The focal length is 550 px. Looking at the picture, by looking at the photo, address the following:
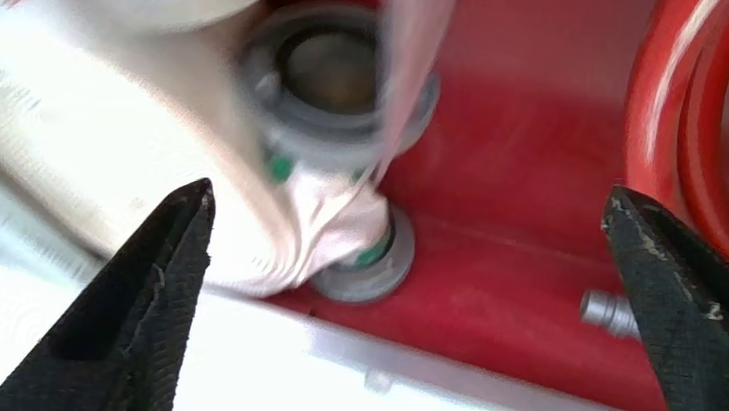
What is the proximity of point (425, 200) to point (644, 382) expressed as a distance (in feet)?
0.815

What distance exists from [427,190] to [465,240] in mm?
75

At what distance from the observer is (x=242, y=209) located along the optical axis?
1.101 feet

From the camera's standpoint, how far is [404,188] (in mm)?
514

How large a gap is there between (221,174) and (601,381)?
0.369 m

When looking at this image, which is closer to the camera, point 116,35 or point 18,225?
point 116,35

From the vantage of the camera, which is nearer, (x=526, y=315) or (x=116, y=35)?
(x=116, y=35)

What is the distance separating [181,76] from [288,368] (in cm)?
25.6

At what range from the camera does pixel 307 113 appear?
284 millimetres

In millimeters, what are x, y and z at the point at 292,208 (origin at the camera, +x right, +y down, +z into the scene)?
(-46, 2, 353)

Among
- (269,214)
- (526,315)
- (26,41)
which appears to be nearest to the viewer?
(26,41)

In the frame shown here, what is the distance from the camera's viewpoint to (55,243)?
418 mm

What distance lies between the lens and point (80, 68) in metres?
0.244

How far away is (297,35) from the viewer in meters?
0.305

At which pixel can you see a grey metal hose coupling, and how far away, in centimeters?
(332,79), 30.5 centimeters

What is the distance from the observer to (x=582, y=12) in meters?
0.296

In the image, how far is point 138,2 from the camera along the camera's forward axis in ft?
0.649

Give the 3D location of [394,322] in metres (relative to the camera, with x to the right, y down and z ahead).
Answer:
(0.027, 0.107, 0.501)
